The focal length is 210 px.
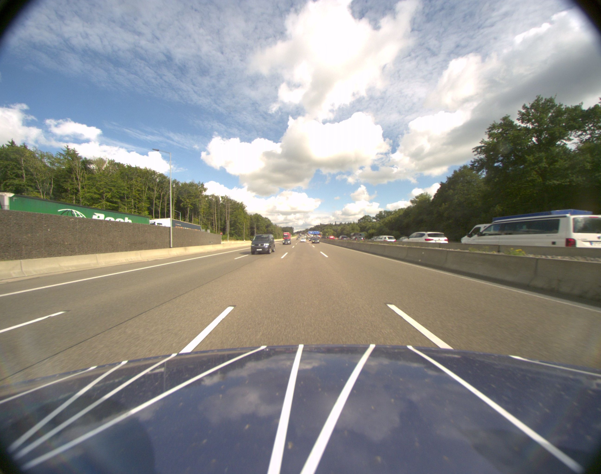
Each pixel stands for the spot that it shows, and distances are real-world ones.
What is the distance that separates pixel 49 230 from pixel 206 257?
985cm

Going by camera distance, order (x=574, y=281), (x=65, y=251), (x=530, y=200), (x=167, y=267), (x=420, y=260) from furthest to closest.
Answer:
(x=530, y=200) > (x=65, y=251) > (x=167, y=267) > (x=420, y=260) > (x=574, y=281)

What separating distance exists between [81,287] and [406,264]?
14330 millimetres

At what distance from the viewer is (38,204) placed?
16.2m

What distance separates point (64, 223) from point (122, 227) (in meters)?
4.66

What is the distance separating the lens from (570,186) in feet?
106

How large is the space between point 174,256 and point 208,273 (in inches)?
508

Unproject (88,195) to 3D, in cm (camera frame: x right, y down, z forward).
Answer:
(-6663, -1356, 6597)

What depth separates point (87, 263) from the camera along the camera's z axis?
1265cm

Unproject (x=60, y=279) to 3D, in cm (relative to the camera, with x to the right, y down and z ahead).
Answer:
(-1144, 190, 999)

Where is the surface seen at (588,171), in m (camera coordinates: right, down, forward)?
(44.28, -10.47, 32.59)

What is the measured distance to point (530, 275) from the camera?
582cm

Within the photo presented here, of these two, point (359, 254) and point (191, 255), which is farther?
point (191, 255)

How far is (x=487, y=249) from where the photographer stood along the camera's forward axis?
8.70m

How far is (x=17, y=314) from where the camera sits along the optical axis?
16.9 ft

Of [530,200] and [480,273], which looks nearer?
[480,273]

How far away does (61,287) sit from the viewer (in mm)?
8189

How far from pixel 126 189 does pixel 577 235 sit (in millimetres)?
100796

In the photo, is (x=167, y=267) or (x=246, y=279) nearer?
(x=246, y=279)

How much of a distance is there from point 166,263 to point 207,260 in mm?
2778

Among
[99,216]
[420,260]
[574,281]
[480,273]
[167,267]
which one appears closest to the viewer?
[574,281]

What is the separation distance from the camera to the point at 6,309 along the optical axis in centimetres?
555

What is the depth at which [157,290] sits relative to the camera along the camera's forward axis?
283 inches
